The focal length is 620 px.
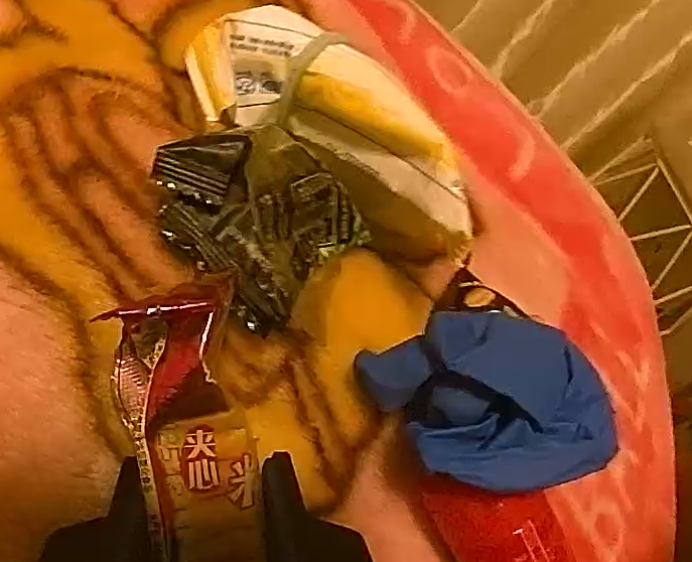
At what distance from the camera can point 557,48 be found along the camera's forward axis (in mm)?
1253

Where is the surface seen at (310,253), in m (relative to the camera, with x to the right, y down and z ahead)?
(-0.009, -0.007, 0.164)

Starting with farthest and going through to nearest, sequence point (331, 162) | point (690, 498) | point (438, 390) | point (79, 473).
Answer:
point (690, 498) > point (331, 162) > point (438, 390) > point (79, 473)

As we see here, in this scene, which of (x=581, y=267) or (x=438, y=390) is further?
(x=581, y=267)

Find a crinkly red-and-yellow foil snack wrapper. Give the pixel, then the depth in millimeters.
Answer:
[197, 487], 102 millimeters

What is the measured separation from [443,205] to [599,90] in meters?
1.298

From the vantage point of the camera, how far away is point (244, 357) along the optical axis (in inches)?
5.52

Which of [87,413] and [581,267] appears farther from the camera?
[581,267]

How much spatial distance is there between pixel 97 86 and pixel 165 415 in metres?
0.098

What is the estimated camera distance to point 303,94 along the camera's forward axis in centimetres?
17.7

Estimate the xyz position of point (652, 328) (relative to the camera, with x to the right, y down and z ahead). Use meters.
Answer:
(0.173, 0.022, 0.317)

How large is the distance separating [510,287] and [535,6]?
1195 millimetres

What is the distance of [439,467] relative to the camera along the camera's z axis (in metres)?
0.127

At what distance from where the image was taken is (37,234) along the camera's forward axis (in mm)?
117

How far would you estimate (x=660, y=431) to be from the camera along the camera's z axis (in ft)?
0.892

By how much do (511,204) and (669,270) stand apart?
98.6 cm

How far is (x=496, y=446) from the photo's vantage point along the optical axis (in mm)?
128

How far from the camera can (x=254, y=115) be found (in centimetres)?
18.2
